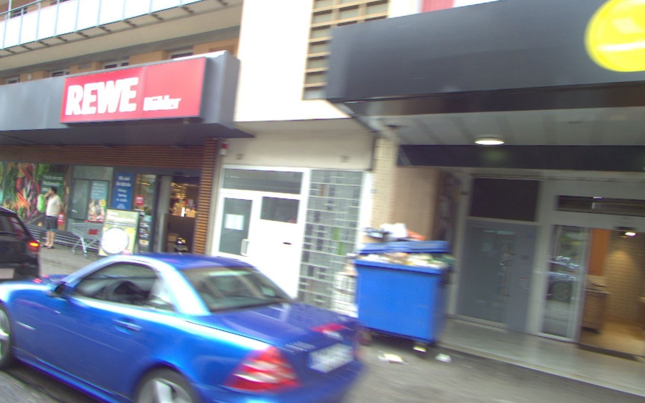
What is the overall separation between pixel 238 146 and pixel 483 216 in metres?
5.33

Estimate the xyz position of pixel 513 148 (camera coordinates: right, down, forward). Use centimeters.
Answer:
(263, -69, 622)

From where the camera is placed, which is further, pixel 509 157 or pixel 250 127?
pixel 250 127

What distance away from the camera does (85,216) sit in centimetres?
1268

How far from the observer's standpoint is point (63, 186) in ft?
44.1

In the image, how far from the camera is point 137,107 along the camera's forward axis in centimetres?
887

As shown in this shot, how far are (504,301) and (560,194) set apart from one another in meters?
2.24

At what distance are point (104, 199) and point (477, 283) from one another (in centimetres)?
1036

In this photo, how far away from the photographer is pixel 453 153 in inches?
258

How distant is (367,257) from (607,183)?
5141 mm

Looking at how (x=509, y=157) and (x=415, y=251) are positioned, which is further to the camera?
(x=509, y=157)

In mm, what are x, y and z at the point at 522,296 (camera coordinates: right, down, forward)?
(3939, 1815, 8662)

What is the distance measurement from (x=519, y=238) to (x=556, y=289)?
116 cm

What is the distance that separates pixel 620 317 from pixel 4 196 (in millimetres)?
21147

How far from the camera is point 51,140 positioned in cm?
1301

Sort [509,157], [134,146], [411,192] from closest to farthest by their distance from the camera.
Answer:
[509,157], [411,192], [134,146]

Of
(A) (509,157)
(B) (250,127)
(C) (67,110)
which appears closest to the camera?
(A) (509,157)

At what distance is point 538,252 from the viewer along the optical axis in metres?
8.59

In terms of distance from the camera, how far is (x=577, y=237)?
8.62 metres

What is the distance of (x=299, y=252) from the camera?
27.2 ft

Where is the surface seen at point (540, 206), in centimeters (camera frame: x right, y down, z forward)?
(422, 11, 867)

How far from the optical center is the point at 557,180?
28.3 feet
